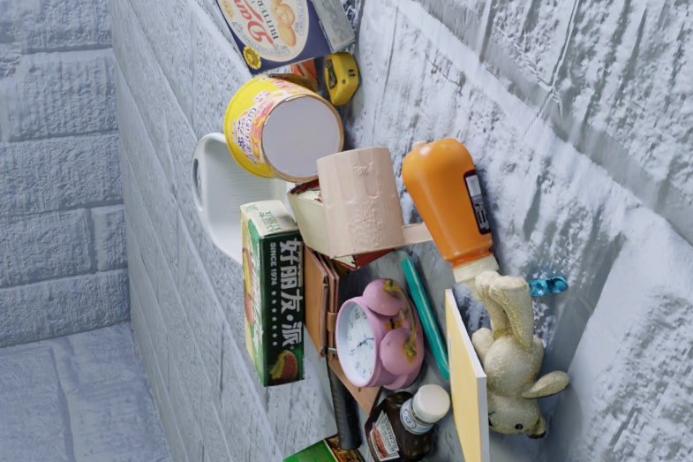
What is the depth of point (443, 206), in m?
0.71
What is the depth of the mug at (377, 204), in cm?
83.3
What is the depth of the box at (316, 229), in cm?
96.6
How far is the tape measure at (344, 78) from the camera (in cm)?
97.2
